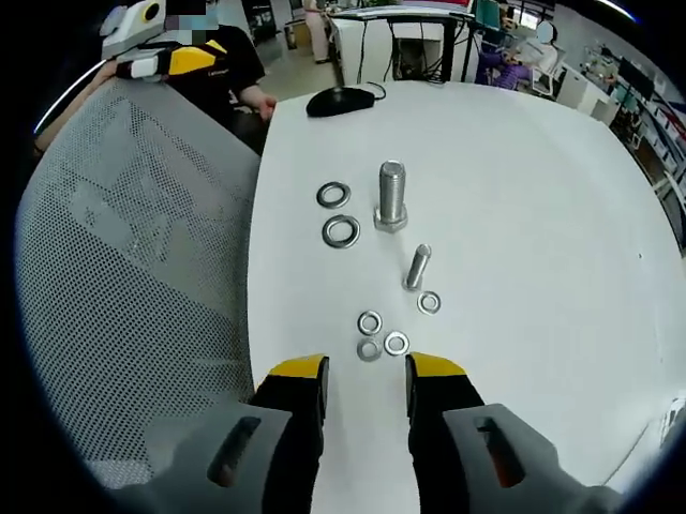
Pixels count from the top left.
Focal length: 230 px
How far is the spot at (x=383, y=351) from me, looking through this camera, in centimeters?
16.1
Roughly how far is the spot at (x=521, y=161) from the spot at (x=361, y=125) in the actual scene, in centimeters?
23.8
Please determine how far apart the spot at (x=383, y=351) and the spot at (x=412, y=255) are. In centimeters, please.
8.5
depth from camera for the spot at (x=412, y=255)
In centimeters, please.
19.3
